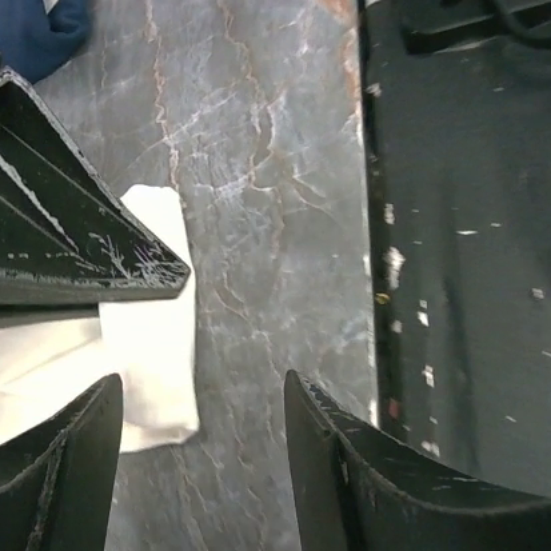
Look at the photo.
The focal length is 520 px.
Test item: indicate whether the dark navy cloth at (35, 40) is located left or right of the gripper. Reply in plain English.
The dark navy cloth at (35, 40) lies to the gripper's left.

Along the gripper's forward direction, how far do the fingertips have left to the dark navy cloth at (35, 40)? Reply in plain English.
Looking down the gripper's axis, the fingertips are behind the dark navy cloth at (35, 40) by 156 mm.

